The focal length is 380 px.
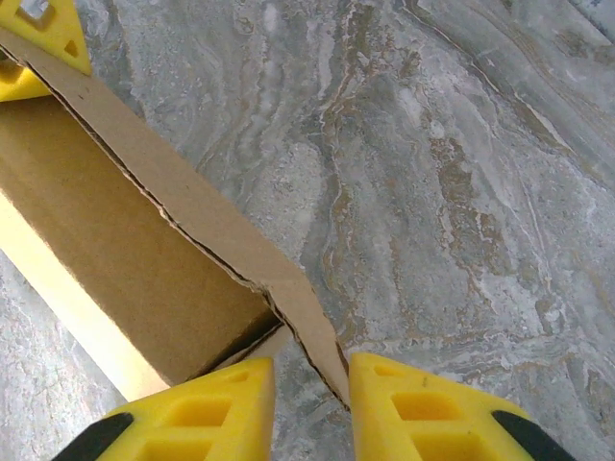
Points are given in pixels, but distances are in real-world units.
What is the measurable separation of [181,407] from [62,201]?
86 millimetres

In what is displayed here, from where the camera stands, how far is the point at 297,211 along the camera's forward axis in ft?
0.964

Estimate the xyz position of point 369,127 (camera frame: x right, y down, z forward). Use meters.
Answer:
(0.051, -0.087, 0.315)

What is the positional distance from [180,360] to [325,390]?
0.180 metres

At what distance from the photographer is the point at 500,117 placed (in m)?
0.318

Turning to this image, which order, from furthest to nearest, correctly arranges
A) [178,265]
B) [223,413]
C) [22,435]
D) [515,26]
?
1. [515,26]
2. [22,435]
3. [178,265]
4. [223,413]

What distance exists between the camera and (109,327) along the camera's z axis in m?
0.107

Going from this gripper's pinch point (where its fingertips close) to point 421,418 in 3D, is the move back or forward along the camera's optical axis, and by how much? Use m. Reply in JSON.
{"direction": "back", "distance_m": 0.021}

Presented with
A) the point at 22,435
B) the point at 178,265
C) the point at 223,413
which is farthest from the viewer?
the point at 22,435

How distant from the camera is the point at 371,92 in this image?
0.325 m

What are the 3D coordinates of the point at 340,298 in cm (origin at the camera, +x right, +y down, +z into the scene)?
(2.3, 4.9, 27.4)

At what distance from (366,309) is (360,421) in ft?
0.642

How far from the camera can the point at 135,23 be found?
1.143 feet

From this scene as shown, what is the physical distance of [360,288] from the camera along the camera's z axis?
0.906ft

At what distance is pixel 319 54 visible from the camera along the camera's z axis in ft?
1.107

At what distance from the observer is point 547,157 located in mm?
307

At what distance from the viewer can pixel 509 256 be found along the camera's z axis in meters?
0.283

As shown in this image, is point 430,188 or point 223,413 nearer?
point 223,413

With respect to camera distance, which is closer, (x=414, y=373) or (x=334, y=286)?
(x=414, y=373)

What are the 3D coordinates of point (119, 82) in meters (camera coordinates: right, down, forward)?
(-0.168, -0.132, 0.330)

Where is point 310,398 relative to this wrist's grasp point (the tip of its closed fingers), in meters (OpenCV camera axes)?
(0.000, 0.078, 0.161)

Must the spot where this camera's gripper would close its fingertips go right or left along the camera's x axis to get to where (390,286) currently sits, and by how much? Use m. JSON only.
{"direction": "right", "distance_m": 0.059}

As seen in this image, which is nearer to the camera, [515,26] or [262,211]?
[262,211]

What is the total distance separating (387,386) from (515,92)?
337 mm

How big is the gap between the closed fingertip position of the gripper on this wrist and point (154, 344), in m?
0.043

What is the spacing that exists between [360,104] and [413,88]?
49 millimetres

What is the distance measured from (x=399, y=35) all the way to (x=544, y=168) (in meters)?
0.174
